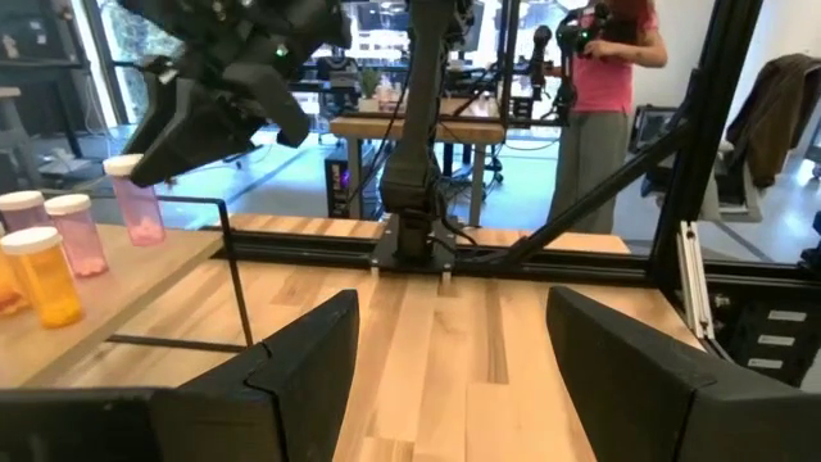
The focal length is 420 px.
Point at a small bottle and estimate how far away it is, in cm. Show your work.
Pixel: (67, 207)
Edge pixels: (65, 196), (87, 276)
Apparent size = √((87 − 65)² + (276 − 196)²) = 83 px
True size ≈ 6.5 cm
Distance from the camera = focal length × true size / apparent size = 420 × 6.5 / 83 = 32.9 cm
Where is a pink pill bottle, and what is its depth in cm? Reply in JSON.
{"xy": [137, 203], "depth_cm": 31.6}
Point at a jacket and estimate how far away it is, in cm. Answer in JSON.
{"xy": [765, 130], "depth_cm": 201.8}
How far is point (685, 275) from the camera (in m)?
0.543
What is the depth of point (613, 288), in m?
0.608
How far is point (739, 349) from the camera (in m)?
0.619
